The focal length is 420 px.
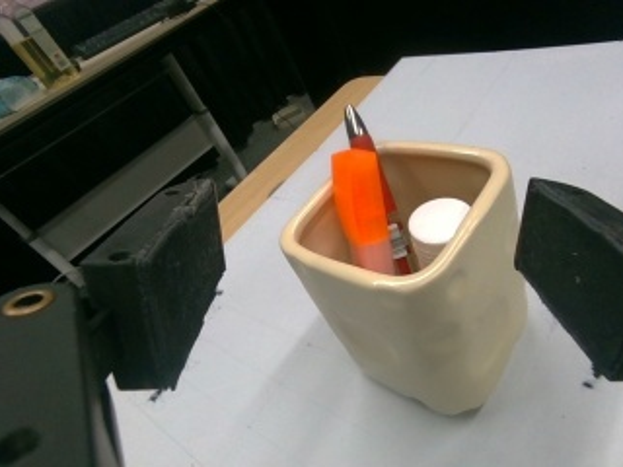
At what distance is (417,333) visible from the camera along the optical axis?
0.502ft

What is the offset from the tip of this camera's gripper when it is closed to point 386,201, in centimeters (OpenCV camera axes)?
(2.1, -1.1, 8.8)

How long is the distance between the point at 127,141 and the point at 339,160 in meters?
1.64

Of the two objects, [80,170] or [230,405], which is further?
[80,170]

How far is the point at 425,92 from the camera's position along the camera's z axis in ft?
1.52

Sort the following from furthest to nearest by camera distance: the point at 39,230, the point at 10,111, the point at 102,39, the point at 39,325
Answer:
the point at 39,230
the point at 102,39
the point at 10,111
the point at 39,325

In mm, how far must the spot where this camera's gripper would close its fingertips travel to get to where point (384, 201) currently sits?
90

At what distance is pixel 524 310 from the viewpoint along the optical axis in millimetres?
209

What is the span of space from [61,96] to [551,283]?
1.09m

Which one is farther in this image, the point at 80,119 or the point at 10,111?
the point at 80,119

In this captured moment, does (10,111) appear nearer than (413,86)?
No

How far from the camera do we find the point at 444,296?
0.467 ft

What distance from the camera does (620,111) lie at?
0.32 meters

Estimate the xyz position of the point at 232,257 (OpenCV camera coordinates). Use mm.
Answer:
(-69, 22, 382)

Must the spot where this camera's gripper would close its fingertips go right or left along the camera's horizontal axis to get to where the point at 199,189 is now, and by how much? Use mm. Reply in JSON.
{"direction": "left", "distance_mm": 41}

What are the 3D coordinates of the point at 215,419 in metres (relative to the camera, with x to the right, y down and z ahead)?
(-0.058, 0.114, 0.264)

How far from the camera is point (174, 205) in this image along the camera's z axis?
0.10 meters

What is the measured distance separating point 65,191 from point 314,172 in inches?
52.73

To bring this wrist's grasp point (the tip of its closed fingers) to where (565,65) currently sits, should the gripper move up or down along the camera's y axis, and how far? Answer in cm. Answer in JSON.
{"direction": "up", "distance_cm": 16.2}

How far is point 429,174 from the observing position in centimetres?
19.9

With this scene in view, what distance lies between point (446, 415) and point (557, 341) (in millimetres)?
70

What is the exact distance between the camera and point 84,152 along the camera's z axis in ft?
5.02

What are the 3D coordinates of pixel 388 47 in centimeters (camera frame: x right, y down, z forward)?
(23.4, -56.3, 126.1)

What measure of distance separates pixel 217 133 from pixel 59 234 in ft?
2.19

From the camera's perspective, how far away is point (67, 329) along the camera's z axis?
66 millimetres

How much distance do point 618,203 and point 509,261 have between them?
146 millimetres

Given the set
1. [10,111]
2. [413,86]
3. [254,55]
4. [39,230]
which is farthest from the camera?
[254,55]
